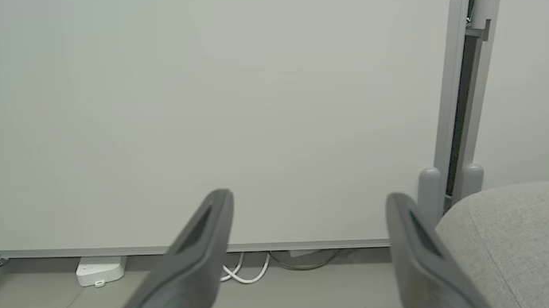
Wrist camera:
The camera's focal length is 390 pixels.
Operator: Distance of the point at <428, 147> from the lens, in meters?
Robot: 0.694
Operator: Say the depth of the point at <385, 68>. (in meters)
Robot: 0.646
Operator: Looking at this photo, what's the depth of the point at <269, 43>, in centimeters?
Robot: 65.1
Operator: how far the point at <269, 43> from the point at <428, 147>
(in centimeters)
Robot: 33.6
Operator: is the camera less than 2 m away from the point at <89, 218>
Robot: yes
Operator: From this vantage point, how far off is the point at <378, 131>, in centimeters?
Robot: 69.0
